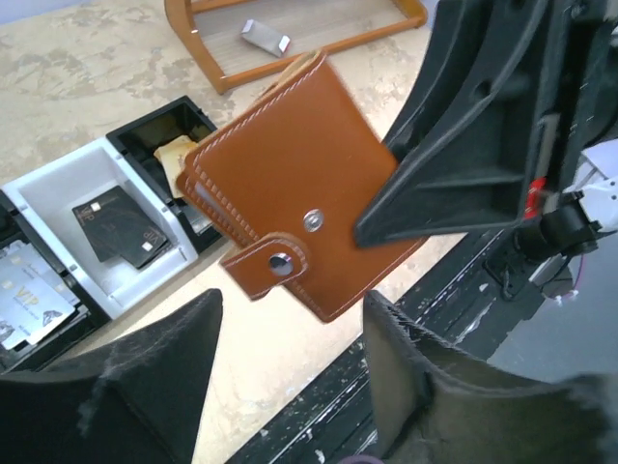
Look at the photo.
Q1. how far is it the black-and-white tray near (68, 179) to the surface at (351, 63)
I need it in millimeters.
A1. 530

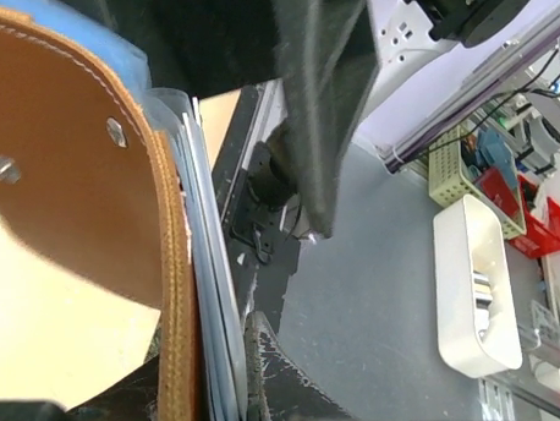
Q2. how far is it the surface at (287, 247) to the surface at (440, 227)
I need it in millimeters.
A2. 376

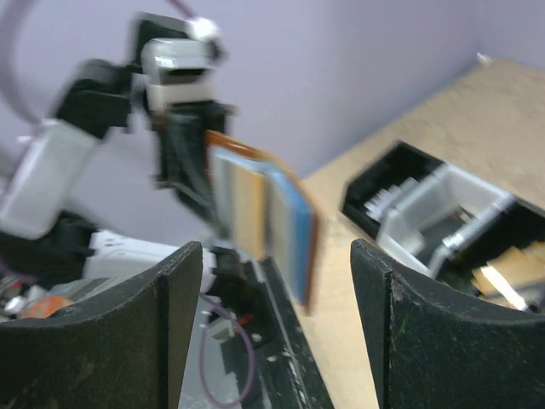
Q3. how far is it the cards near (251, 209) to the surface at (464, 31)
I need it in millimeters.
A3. 817

